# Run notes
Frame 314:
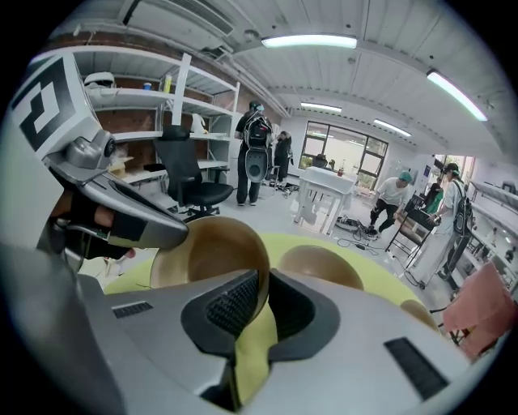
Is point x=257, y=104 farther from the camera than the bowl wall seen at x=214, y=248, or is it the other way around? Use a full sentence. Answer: Of point x=257, y=104 and the bowl wall seen at x=214, y=248, the one farther from the camera is point x=257, y=104.
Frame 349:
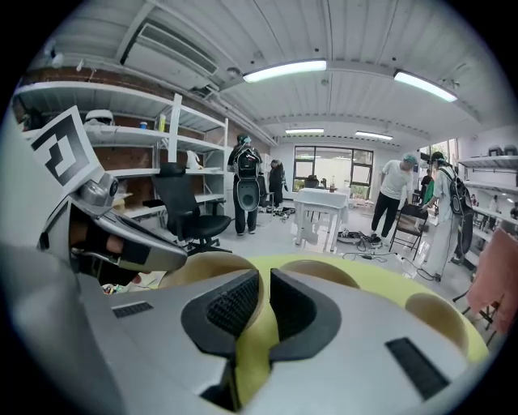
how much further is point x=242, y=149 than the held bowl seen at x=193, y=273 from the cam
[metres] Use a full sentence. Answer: Depth-wise, point x=242, y=149 exceeds the held bowl seen at x=193, y=273 by 1.5 metres.
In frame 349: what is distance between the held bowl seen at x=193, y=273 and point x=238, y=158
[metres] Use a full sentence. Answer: The Euclidean distance from the held bowl seen at x=193, y=273 to point x=238, y=158 measures 1.7 metres.
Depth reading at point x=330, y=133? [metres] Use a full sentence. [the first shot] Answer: Seen from the camera, point x=330, y=133 lies at a depth of 4.2 metres.
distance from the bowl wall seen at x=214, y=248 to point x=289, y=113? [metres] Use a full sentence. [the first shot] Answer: A string stretched from the bowl wall seen at x=214, y=248 to point x=289, y=113 would measure 5.9 metres.
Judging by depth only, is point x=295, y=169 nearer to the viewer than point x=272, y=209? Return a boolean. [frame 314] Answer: False
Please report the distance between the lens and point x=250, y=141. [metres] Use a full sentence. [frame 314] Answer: Along the camera's viewing axis, point x=250, y=141 is 1.6 metres out.
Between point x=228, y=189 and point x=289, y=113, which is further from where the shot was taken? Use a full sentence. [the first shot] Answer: Of point x=289, y=113 and point x=228, y=189, the more distant from the viewpoint is point x=289, y=113.
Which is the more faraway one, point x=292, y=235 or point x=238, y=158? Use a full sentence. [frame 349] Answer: Of the pair point x=292, y=235 and point x=238, y=158, the one farther out is point x=292, y=235.
